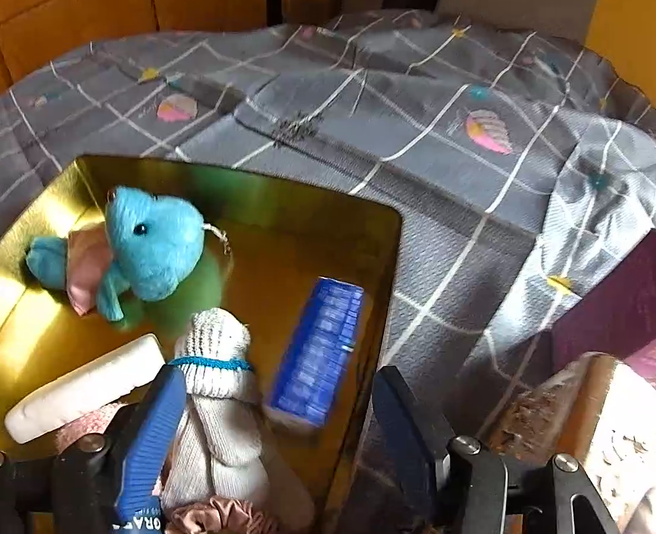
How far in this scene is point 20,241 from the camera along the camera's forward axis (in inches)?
8.46

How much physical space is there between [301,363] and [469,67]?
0.514 m

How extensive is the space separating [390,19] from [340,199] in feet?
2.104

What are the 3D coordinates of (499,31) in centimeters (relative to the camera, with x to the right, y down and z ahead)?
(34.3, -44.2, 53.1)

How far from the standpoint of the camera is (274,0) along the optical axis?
0.916m

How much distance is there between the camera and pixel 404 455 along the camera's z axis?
0.084 metres

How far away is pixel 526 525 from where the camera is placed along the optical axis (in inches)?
2.32

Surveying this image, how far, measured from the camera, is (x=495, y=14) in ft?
2.116

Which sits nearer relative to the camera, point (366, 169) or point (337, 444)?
point (337, 444)

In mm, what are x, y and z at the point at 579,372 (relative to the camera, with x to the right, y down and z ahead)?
(113, 45, 127)

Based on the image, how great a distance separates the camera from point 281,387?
0.154m

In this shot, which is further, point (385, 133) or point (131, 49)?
point (131, 49)

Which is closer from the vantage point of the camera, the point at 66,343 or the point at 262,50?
the point at 66,343

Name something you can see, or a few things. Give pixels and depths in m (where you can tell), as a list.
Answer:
- grey checked cover [399, 121]: 0.375 m
- knotted white sock [221, 394]: 0.159 m
- blue tissue pack [316, 353]: 0.165 m
- purple box [648, 311]

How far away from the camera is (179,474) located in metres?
0.143

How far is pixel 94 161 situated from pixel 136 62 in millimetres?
386

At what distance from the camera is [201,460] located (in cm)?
14.8

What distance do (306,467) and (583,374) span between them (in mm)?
148
